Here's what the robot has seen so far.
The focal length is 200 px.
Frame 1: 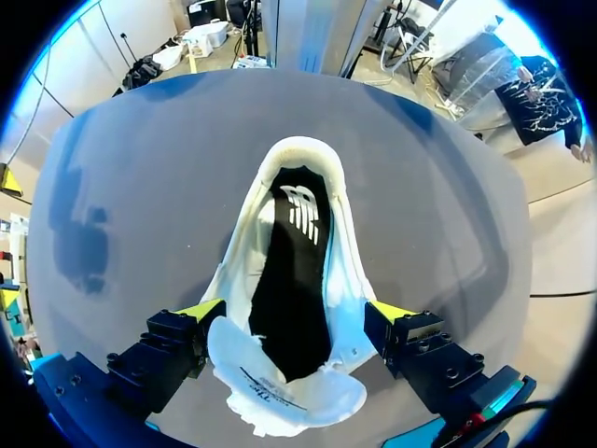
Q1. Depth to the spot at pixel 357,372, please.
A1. Its depth is about 0.189 m.

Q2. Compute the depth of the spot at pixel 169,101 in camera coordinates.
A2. Maybe 0.228 m.

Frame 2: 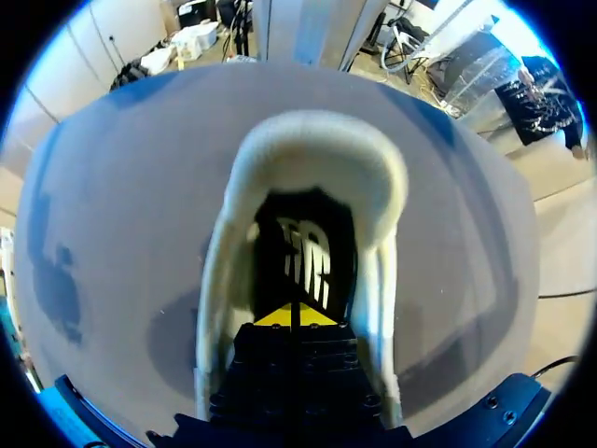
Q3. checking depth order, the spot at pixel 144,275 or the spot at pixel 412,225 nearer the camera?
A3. The spot at pixel 144,275 is the nearer one.

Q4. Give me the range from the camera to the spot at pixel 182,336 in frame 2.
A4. About 0.128 m from the camera.

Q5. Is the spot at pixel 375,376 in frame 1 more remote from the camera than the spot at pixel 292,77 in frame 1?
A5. no

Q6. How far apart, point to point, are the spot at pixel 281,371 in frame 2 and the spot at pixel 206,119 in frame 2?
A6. They're about 0.216 m apart.

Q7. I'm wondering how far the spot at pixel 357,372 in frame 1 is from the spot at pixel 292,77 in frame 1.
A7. They're about 0.440 m apart.

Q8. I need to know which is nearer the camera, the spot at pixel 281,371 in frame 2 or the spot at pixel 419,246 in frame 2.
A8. Looks like the spot at pixel 281,371 in frame 2.

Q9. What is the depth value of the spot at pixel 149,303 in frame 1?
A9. It's 0.180 m away.

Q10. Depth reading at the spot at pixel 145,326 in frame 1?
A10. About 0.174 m.

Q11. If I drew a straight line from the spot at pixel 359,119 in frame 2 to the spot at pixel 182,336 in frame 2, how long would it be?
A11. My estimate is 0.276 m.

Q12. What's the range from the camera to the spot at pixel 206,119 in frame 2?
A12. It's about 0.166 m away.

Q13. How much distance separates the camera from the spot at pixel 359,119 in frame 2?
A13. I'd estimate 0.187 m.

